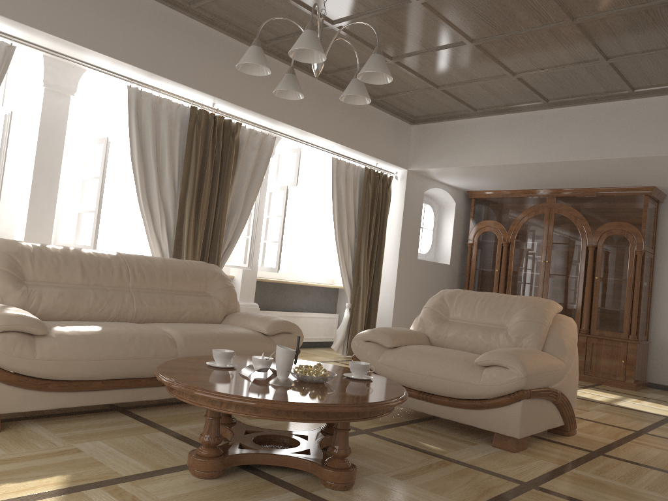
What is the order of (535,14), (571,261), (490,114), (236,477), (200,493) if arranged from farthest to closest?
(571,261) > (490,114) > (535,14) > (236,477) > (200,493)

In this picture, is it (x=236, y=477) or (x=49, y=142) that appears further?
(x=49, y=142)

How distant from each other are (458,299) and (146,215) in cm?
256

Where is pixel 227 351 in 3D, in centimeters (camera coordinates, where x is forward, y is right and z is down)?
(283, -52, 50)

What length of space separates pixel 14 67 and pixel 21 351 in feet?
9.43

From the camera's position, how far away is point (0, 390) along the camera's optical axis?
105 inches

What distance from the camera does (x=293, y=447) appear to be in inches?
108

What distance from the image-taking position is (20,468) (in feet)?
7.41

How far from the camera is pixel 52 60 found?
437 centimetres

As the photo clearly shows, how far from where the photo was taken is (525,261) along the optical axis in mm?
7453

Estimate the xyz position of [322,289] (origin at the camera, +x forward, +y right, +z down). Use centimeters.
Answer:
(735, -15, 49)

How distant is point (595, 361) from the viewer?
22.1 feet

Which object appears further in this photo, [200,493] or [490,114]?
[490,114]

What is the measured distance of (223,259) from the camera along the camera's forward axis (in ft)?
17.3

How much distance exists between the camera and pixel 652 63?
186 inches

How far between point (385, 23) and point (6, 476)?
388cm

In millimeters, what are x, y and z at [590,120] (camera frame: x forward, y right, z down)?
(5686, 2517, -1279)

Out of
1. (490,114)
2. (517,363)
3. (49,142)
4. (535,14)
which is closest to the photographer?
(517,363)

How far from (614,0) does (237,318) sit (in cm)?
335

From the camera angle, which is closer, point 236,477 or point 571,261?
point 236,477

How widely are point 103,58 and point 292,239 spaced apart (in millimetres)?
3316

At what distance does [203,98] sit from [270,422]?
2.92m

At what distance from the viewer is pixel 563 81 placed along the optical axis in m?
5.30
